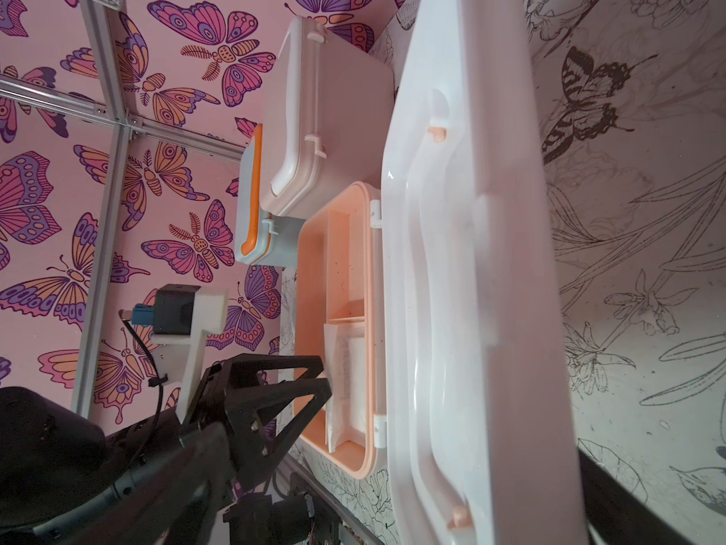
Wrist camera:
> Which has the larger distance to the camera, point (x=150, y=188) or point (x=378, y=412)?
Point (x=150, y=188), by depth.
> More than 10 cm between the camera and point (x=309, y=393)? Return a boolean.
True
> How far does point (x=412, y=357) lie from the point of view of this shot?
Estimated at 21.0 cm.
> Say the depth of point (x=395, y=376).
I'd estimate 21.2 cm.
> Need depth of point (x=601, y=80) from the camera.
Roughly 22.2 cm.
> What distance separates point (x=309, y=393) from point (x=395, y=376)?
My estimate is 8.8 cm.
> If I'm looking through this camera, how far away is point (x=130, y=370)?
That's 71.9 cm.
